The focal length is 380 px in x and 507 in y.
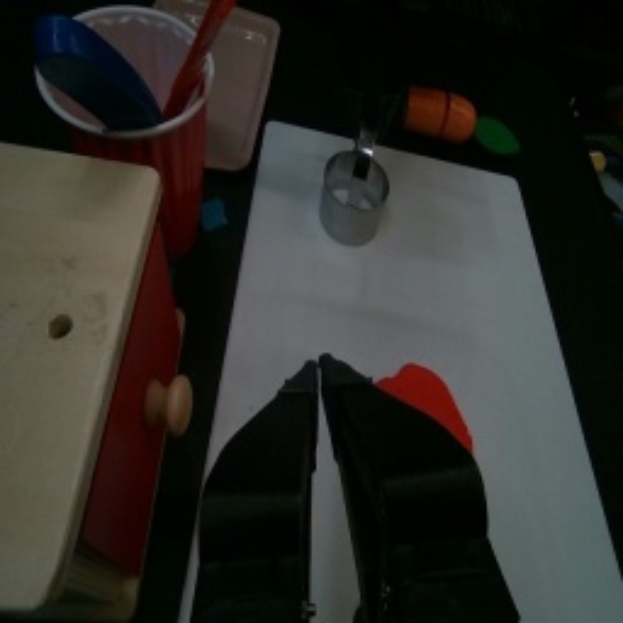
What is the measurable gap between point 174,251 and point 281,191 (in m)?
0.11

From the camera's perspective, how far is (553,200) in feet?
1.30

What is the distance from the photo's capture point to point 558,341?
1.044 ft

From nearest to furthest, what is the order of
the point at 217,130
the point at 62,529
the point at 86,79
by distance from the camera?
the point at 62,529, the point at 86,79, the point at 217,130

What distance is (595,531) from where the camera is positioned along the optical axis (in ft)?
0.84

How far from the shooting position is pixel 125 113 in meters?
0.19

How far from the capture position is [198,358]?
0.864 feet

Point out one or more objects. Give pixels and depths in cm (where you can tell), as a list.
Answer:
- red cup [176, 176]: 23.2 cm
- dough [427, 402]

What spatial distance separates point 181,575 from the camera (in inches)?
8.20

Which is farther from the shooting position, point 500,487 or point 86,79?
point 500,487

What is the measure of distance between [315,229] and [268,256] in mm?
47

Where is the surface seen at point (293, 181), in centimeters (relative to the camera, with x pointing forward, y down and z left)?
(34.9, -9.0, 1.7)

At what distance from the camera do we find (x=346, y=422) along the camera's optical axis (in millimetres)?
102

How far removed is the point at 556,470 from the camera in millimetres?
270

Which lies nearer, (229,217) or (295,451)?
(295,451)

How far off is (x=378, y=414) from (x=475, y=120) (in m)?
0.37

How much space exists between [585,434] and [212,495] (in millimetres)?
315

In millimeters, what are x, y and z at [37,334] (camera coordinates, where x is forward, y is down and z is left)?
(143, 6, 104)
